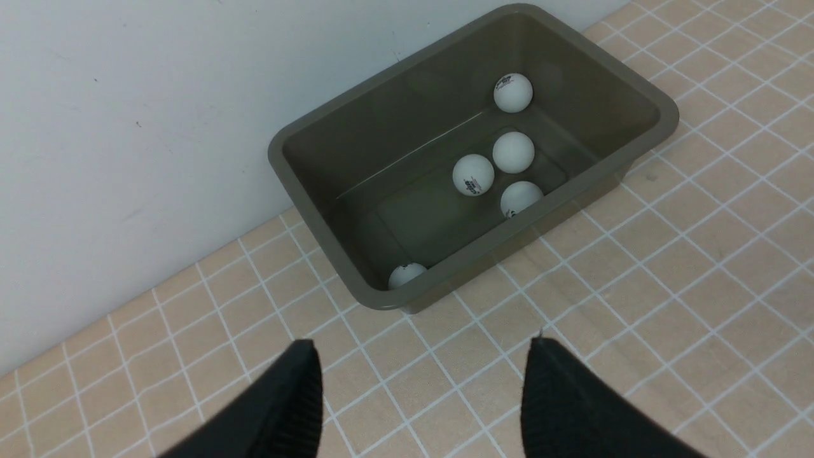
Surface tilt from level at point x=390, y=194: 0°
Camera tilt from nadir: 36°
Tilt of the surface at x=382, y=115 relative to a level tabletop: 82°
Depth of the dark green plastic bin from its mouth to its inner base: 9.0cm
